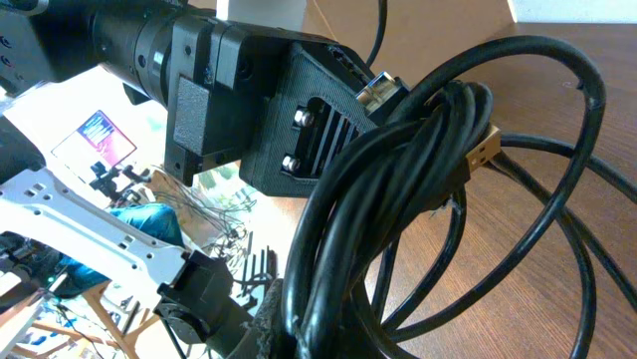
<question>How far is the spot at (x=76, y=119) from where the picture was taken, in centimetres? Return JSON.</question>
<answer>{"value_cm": 211.3}</answer>
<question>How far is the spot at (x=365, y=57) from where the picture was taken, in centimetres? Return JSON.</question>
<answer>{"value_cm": 82.2}</answer>
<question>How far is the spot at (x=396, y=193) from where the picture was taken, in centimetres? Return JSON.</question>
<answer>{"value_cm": 7.9}</answer>
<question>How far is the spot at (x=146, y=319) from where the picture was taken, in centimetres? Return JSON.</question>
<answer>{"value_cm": 183.1}</answer>
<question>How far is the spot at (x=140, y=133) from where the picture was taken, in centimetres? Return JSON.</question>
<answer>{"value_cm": 227.7}</answer>
